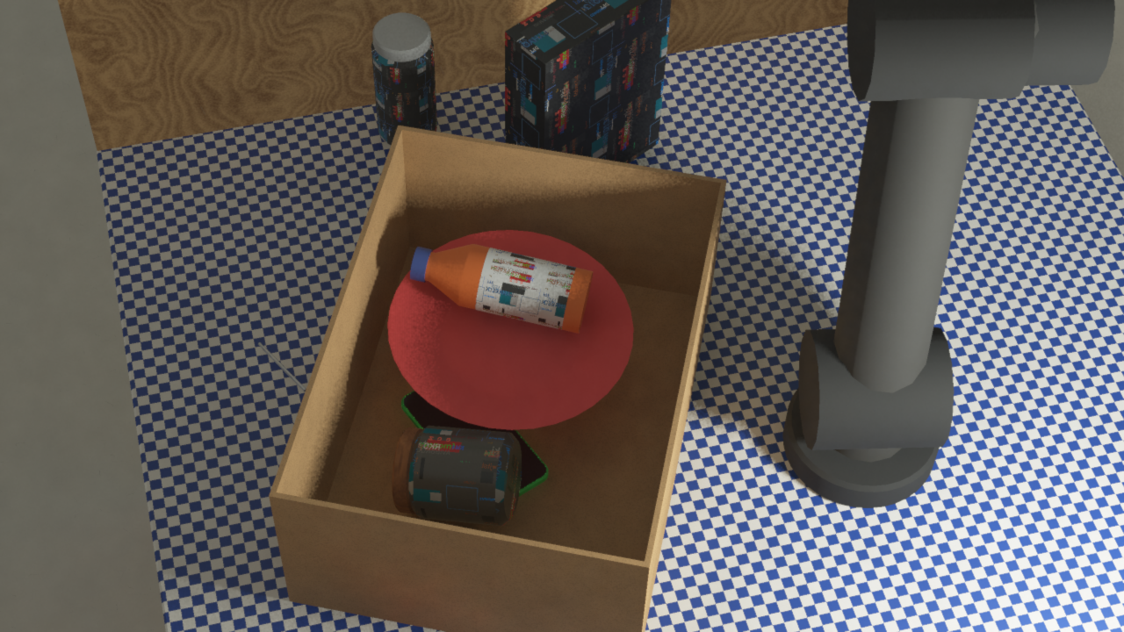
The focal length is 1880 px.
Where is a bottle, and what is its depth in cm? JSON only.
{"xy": [507, 284], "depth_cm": 163.8}
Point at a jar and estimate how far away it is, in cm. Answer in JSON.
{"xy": [403, 75], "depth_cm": 181.3}
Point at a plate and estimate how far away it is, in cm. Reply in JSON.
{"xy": [507, 351], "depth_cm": 166.4}
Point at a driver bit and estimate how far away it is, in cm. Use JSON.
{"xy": [281, 366], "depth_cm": 173.6}
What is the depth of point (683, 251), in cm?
174.6
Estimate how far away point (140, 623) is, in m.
2.529
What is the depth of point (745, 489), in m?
1.669
